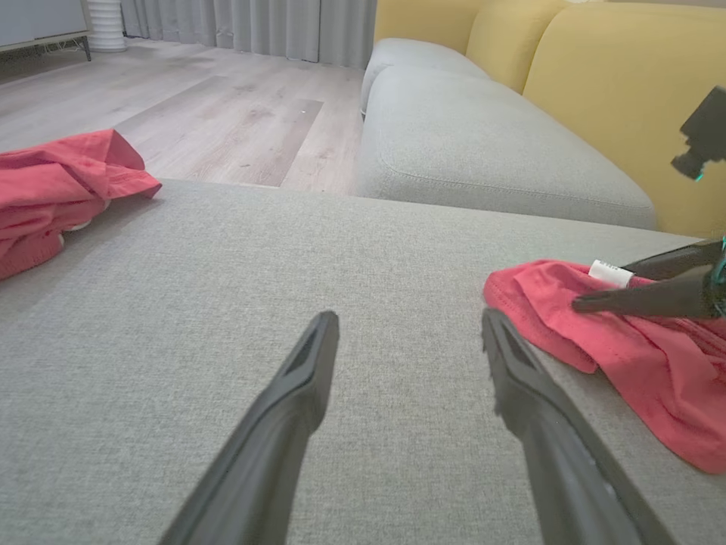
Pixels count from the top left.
What is the Euclidean distance between the point at <94, 55> and the white label at pixel <608, 272>?
132.8 inches.
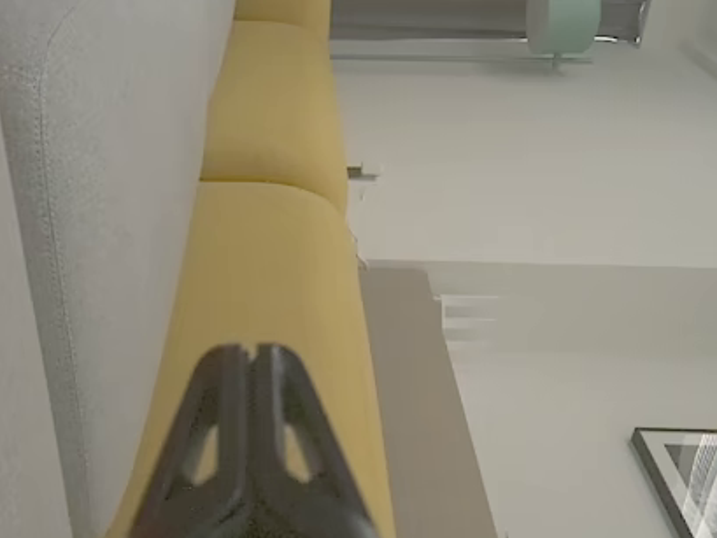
What is the Euclidean distance between the point at <560, 191> and the point at <528, 183>?
4.0 inches.
